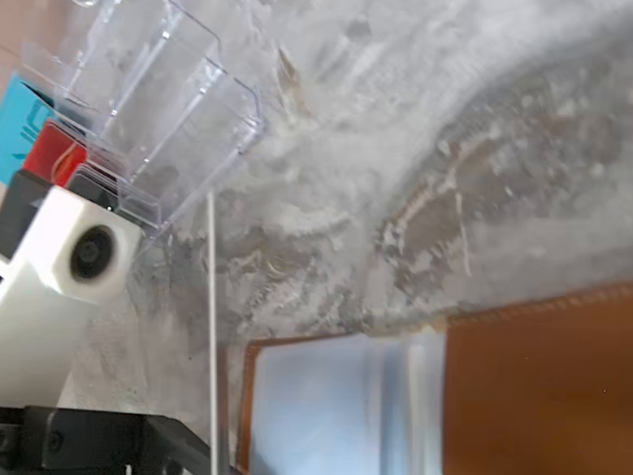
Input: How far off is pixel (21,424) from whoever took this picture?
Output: about 177 mm
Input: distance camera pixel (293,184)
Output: about 253 mm
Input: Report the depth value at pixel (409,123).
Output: about 214 mm
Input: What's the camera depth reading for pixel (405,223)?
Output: about 202 mm
